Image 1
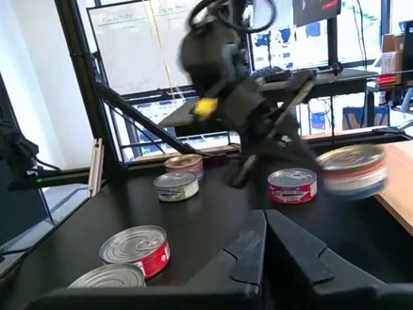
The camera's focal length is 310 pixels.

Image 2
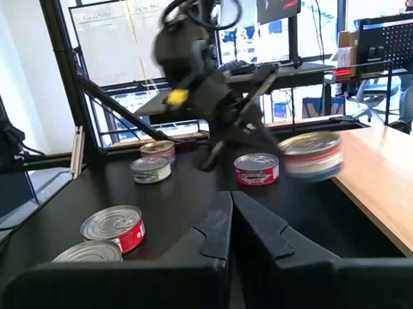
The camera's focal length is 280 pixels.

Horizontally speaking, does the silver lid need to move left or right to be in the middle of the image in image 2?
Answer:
Right
